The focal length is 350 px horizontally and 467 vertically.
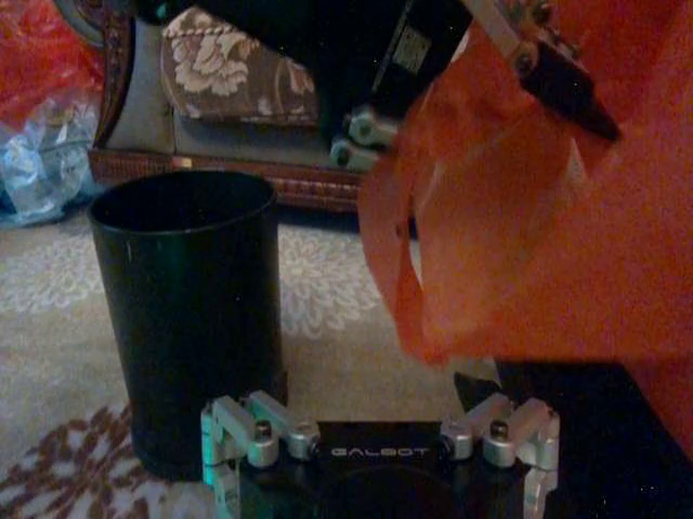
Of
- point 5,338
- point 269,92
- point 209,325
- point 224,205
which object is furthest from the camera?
point 269,92

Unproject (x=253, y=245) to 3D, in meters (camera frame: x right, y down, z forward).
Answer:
(-0.114, -0.018, 0.415)

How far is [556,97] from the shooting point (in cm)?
12.8

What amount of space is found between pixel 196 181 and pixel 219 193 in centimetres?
3.5

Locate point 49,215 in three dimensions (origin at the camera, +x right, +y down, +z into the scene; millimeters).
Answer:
(-871, -108, 1007)

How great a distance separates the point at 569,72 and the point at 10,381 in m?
0.799

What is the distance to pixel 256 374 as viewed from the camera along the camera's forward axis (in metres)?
0.466

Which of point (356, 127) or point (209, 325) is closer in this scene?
point (356, 127)

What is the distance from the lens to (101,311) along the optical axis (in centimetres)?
71.9

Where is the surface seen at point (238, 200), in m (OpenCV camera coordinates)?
(-0.177, -0.078, 0.557)

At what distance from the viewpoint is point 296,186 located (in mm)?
981

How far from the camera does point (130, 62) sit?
36.57 inches

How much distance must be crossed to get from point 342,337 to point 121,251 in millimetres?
421

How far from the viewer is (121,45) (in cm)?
91.7

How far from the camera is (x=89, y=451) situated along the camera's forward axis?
18.92 inches

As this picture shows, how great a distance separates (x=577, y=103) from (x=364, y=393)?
0.510 m

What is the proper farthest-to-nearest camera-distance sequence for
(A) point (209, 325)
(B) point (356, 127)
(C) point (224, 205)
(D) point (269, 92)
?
(D) point (269, 92), (C) point (224, 205), (A) point (209, 325), (B) point (356, 127)

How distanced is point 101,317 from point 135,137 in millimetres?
467

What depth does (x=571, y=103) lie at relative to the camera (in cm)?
12.9

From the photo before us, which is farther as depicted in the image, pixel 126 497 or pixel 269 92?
pixel 269 92

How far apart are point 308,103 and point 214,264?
0.538 metres

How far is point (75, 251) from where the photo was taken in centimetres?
91.2

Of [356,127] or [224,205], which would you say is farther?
[224,205]
